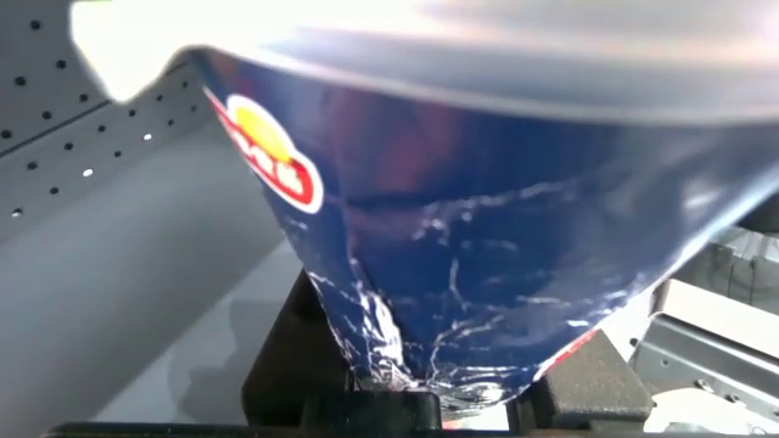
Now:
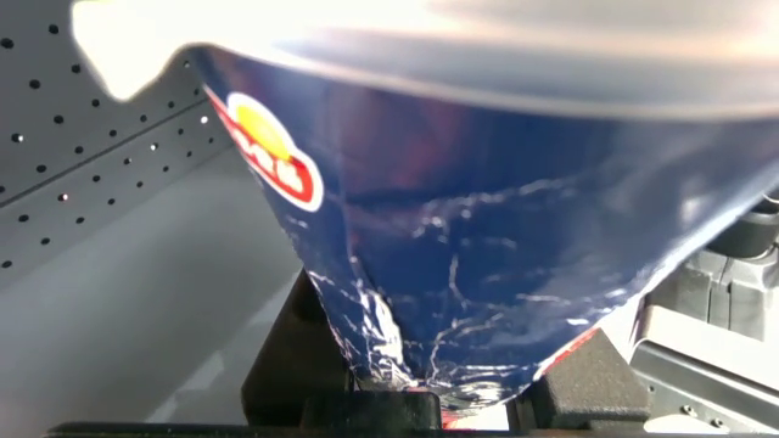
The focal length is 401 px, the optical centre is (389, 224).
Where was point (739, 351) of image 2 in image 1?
[760, 325]
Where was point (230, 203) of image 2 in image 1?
[226, 171]
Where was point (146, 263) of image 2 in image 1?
[138, 233]
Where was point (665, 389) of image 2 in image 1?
[679, 363]
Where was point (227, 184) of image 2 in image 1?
[222, 150]
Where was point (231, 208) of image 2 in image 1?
[227, 176]
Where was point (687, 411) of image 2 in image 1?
[701, 385]
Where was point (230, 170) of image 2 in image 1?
[226, 136]
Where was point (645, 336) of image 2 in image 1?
[662, 310]
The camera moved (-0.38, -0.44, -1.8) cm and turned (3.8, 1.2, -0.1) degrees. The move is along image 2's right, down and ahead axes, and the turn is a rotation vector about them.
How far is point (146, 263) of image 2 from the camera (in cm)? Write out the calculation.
Match in image 1: (138, 233)
Lens distortion: small
Without the rotation = (138, 233) rotated by (-3.8, -1.2, 0.1) degrees = (125, 260)
Disparity in x = 125 - 146 = -21 px
Pixels from centre = 125 - 389 = -264 px
Depth = (focal length × move right - pixels from centre × move ahead) / disparity = (401 × (-0.38) - (-264) × (-1.8)) / (-21) = (-152.38 - 475.2) / (-21) = -627.58 / (-21) = 29.9 cm
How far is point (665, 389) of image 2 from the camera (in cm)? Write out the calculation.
Match in image 1: (679, 363)
Lens distortion: small
Without the rotation = (679, 363) rotated by (-3.8, -1.2, 0.1) degrees = (673, 392)
Disparity in x = 673 - 665 = 8 px, too small to triangulate
Depth ≈ 43.2 cm
